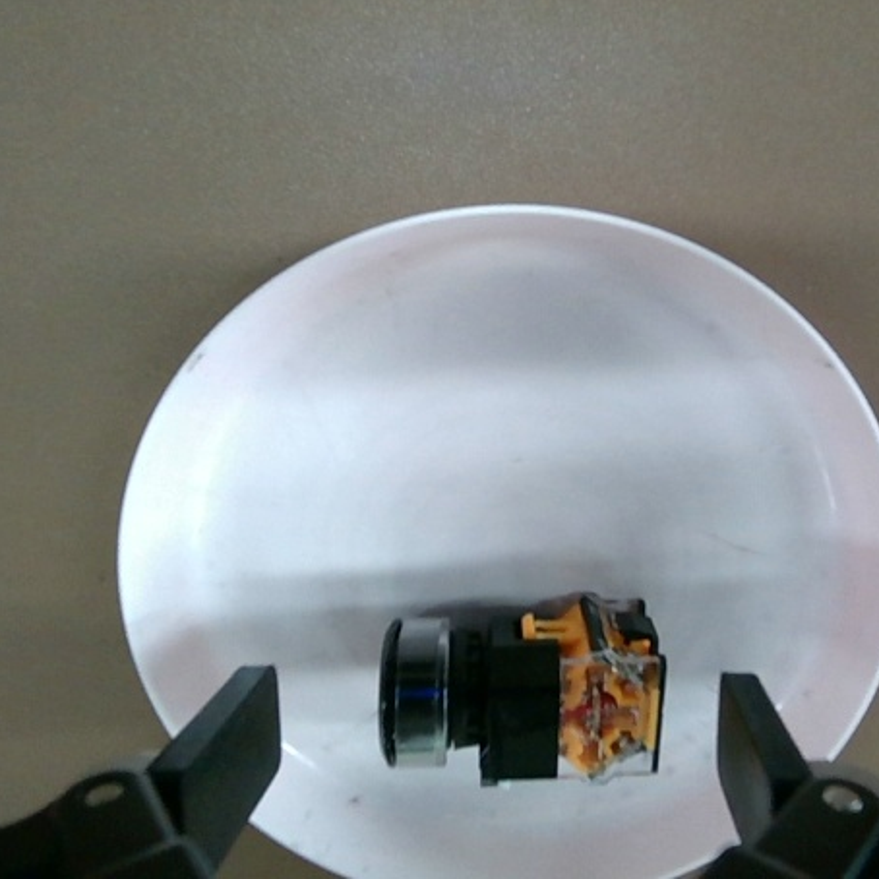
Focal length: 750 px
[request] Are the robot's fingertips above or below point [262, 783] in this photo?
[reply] above
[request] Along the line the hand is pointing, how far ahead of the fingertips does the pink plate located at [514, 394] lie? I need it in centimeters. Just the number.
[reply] 2.5
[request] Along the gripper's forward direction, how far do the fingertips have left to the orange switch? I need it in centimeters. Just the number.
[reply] 0.8
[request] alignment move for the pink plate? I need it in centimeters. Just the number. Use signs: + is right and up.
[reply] [0.1, 6.3]
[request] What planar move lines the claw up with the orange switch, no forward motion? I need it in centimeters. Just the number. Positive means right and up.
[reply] [0.3, -0.6]
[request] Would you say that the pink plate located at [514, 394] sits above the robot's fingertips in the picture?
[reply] yes
